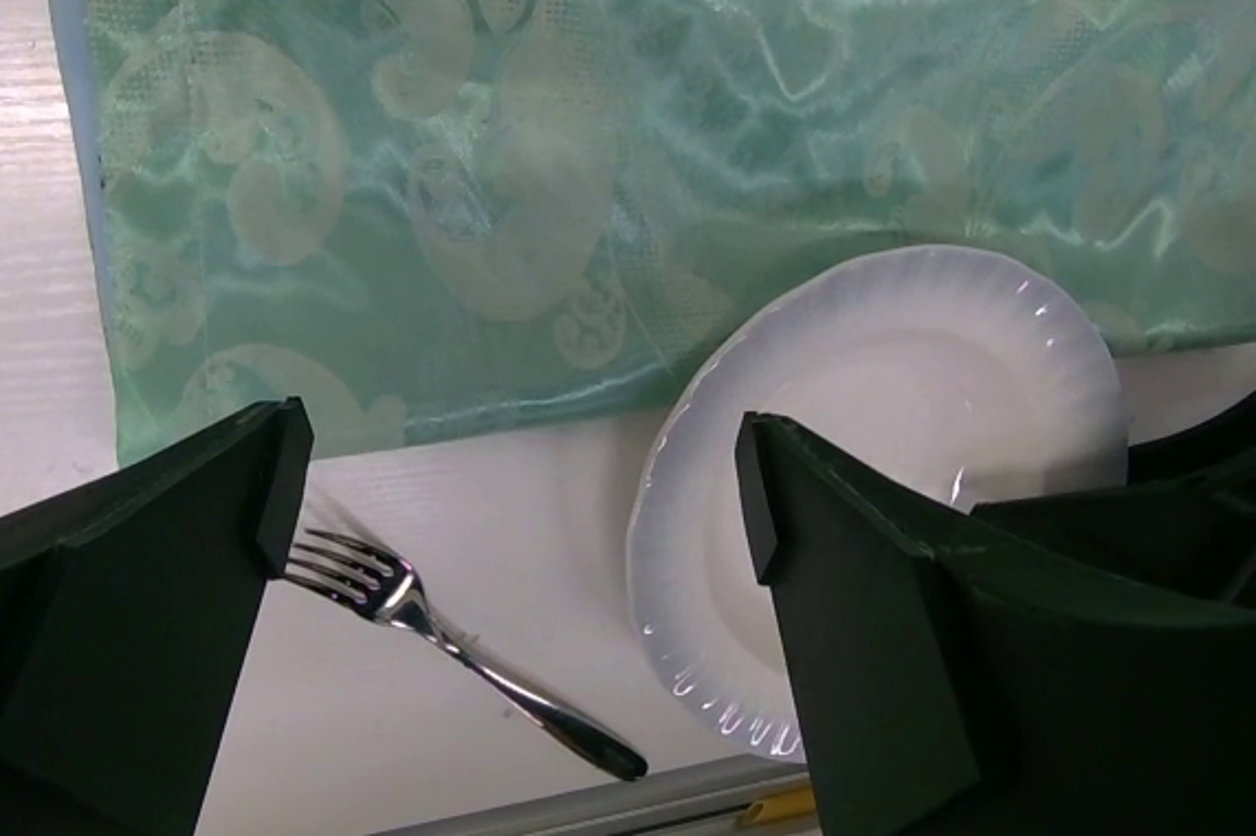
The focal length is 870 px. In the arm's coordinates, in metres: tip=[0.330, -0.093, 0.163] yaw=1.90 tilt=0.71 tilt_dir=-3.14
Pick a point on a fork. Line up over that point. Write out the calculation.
Fork: pixel (454, 654)
Where the gripper would land: (420, 291)
Offset right in the image ≈ 0.010 m
Offset up in the image ≈ -0.143 m
Image right, in the arm's axes = (cos(yaw), sin(yaw)) = (cos(1.90), sin(1.90)) = (-0.323, 0.946)
Image up, in the arm's axes = (-sin(yaw), cos(yaw)) = (-0.946, -0.323)
Move = offset right · image right + offset up · image up = 0.010 · (-0.323, 0.946) + (-0.143) · (-0.946, -0.323) = (0.132, 0.056) m
New position = tip + move = (0.330, -0.093) + (0.132, 0.056) = (0.462, -0.037) m
Length of the move = √(0.132² + 0.056²) = 0.143 m
Lined up before the move (within 0.02 m)? 0.143 ≥ 0.02, so no
